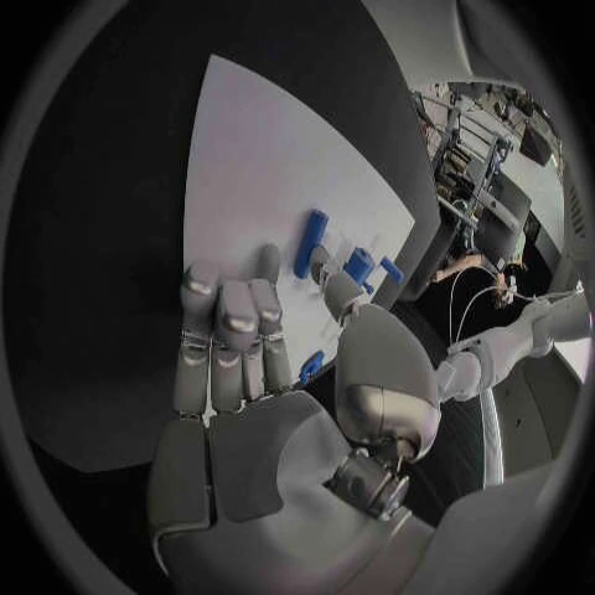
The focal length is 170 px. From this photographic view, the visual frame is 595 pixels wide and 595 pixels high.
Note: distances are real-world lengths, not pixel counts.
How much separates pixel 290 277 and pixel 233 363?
9.2cm

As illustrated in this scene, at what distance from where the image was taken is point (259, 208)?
0.338 feet

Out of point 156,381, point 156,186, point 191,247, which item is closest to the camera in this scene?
point 156,186

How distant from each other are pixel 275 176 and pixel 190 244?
0.06 metres

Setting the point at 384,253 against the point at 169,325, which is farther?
the point at 384,253

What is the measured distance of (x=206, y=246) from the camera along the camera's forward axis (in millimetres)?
96

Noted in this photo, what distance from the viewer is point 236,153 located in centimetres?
7.5

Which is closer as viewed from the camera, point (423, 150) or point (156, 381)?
point (156, 381)

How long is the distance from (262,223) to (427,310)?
299.8cm

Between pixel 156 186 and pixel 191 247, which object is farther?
pixel 191 247

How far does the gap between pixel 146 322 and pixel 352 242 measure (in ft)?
0.70

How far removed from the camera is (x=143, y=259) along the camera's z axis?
0.08 meters

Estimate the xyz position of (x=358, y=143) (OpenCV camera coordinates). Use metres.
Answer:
(0.057, -0.105, 0.114)

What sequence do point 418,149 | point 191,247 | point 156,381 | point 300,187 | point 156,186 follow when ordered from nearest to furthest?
1. point 156,186
2. point 191,247
3. point 300,187
4. point 156,381
5. point 418,149

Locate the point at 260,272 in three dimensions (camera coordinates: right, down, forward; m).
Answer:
(-0.025, -0.016, 0.132)

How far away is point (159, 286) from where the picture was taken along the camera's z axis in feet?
0.30

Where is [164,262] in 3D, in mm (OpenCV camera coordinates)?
(-81, -18, 87)

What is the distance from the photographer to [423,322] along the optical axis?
84.61 inches

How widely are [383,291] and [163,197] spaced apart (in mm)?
489

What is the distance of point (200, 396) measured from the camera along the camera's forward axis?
78mm

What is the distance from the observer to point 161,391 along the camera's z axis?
0.484 feet

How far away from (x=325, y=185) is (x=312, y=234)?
0.03m

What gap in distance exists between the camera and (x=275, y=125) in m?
0.08
